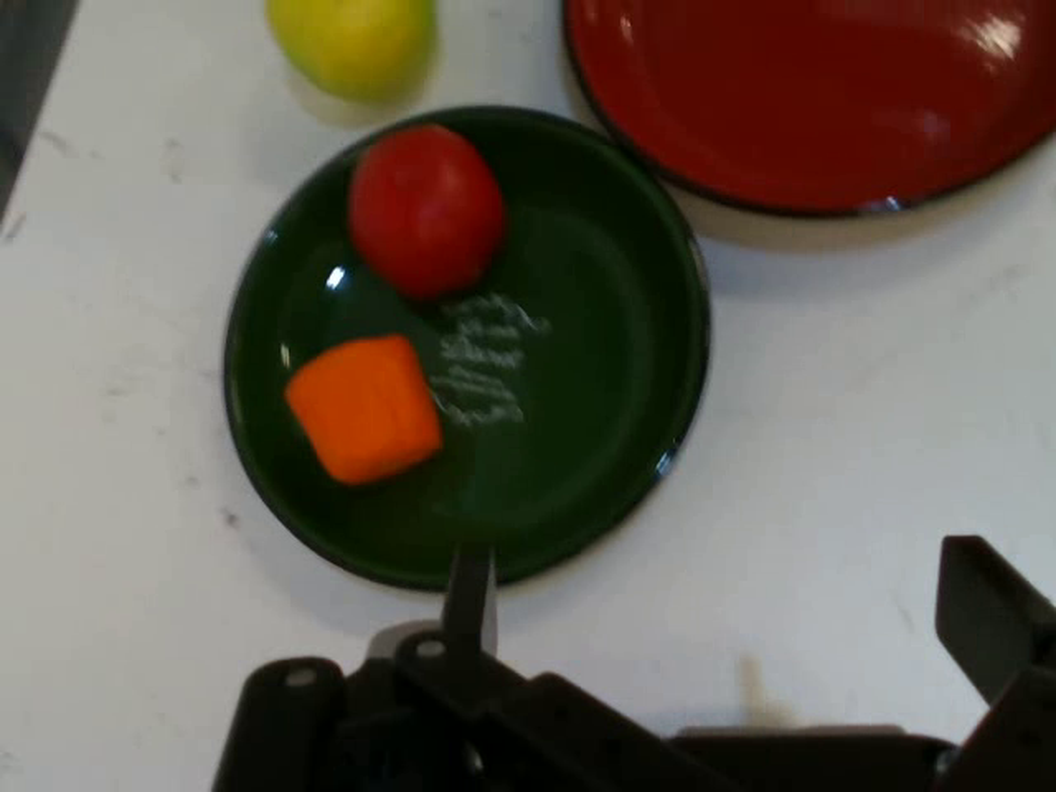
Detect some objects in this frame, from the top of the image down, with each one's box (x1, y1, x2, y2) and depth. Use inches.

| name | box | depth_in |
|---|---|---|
| red plate | [564, 0, 1056, 214] | 18.1 |
| yellow lemon | [267, 0, 436, 102] | 18.2 |
| green plate | [224, 107, 710, 589] | 17.8 |
| red tomato | [348, 125, 507, 300] | 16.8 |
| orange block | [285, 335, 442, 485] | 16.2 |

